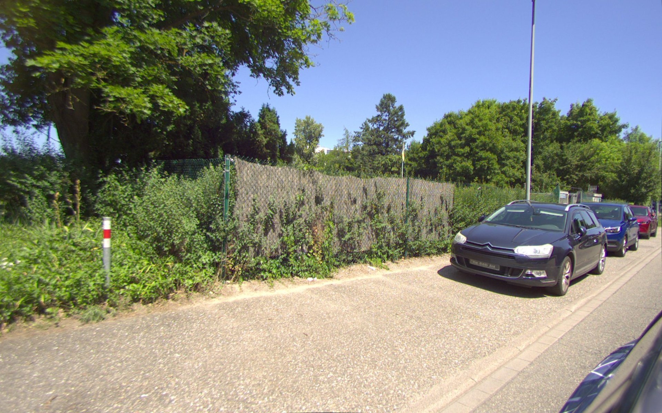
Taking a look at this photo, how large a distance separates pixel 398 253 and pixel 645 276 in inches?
212

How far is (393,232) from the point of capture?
732 centimetres

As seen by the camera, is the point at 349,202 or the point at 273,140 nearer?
the point at 349,202

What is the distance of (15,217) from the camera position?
566 centimetres

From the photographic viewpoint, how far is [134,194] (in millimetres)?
5431

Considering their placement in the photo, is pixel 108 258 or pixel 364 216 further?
pixel 364 216

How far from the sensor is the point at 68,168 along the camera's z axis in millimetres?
5956

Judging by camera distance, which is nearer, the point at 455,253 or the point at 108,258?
the point at 108,258

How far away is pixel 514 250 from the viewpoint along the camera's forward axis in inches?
214

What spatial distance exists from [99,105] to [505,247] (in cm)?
636

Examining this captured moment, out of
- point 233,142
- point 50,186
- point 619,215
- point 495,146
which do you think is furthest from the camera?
point 495,146

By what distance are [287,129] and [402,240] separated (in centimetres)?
442

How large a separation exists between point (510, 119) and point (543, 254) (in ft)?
134

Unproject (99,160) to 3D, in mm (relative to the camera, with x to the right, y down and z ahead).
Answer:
(-6048, -1082, 9112)

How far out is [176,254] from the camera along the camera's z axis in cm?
459

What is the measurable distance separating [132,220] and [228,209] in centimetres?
184

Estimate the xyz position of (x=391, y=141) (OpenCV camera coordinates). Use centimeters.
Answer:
(1121, -1005, 5879)

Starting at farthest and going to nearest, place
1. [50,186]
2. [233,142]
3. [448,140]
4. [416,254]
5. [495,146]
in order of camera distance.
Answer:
1. [448,140]
2. [495,146]
3. [233,142]
4. [416,254]
5. [50,186]

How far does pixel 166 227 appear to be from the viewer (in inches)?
178

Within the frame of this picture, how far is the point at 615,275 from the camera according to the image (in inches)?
286

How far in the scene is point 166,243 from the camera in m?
4.51

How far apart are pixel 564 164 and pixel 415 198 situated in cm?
3738

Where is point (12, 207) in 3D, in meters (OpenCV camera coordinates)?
(-5.33, 0.08, 5.81)
